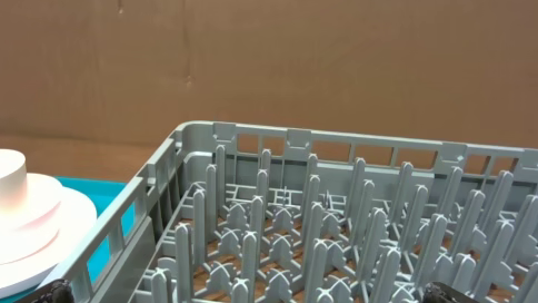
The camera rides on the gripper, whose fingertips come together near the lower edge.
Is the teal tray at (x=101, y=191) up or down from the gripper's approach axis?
down
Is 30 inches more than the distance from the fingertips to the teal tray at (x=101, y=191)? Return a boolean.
true
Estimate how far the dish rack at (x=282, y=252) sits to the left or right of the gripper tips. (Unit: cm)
right: 3.6 centimetres
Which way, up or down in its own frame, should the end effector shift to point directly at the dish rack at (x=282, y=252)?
down
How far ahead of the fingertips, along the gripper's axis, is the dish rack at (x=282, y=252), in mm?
224 millimetres
